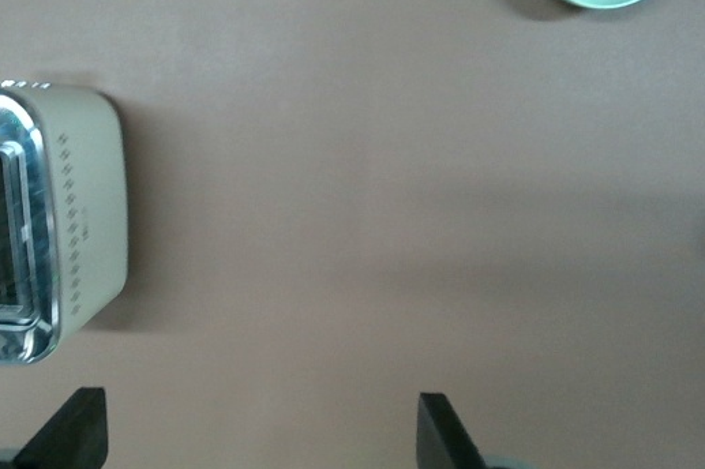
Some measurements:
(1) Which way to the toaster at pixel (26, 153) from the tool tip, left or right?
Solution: Left.
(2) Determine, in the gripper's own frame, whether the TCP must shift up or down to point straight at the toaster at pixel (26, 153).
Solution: Up.
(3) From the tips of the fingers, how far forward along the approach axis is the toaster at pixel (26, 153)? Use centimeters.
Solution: 27.3 cm.
